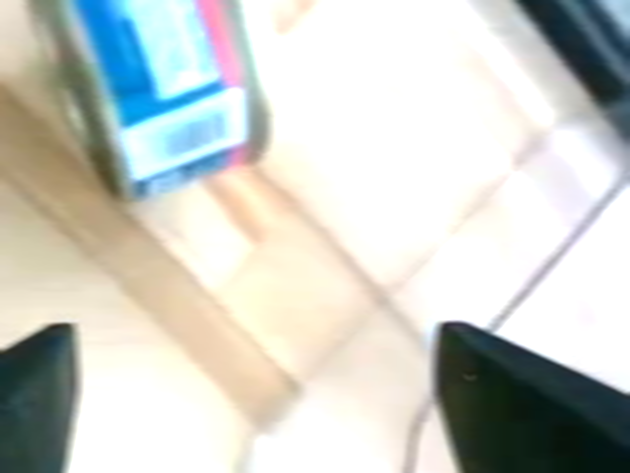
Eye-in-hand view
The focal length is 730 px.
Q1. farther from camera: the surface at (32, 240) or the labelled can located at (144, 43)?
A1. The surface at (32, 240)

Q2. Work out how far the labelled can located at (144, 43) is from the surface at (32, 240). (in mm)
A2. 91 millimeters

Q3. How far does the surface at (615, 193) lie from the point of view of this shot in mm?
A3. 340 millimeters

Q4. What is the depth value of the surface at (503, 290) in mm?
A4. 312 millimeters

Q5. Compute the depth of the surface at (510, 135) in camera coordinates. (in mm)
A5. 316 millimeters

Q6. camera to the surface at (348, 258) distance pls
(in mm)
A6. 281 millimeters

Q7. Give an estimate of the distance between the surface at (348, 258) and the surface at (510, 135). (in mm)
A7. 91 millimeters

